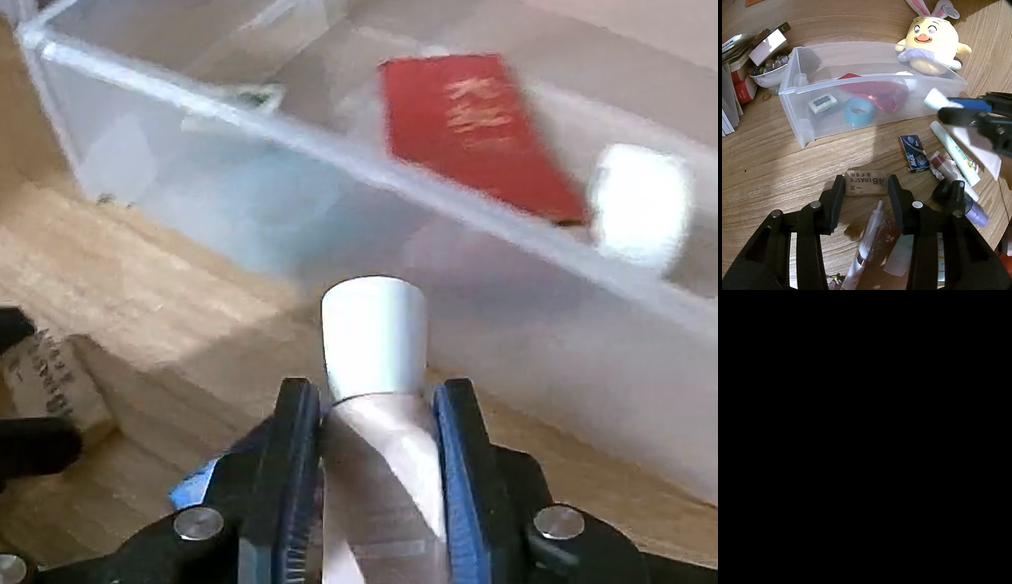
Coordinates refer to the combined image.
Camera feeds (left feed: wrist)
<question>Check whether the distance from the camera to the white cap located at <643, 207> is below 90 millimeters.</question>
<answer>No</answer>
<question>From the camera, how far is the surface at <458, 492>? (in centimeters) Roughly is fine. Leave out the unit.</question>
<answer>9</answer>
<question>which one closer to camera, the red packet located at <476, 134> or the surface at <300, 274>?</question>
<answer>surface at <300, 274></answer>
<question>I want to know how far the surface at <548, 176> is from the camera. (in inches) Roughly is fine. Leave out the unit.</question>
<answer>8</answer>
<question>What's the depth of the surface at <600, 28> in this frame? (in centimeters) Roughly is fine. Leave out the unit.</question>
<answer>23</answer>
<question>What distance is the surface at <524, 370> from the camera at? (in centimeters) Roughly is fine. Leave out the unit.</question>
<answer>16</answer>
